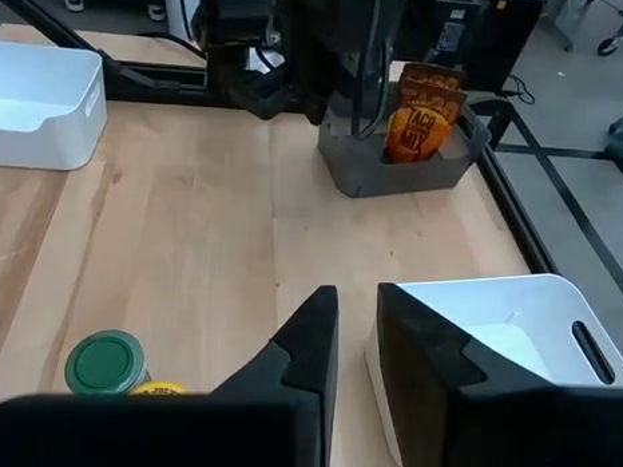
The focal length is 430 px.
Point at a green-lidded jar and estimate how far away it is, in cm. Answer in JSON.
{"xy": [106, 367], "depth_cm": 26.1}
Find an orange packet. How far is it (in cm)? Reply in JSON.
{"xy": [421, 123], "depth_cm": 54.6}
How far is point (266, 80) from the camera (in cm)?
41.4
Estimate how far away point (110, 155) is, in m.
0.529
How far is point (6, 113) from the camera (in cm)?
54.1
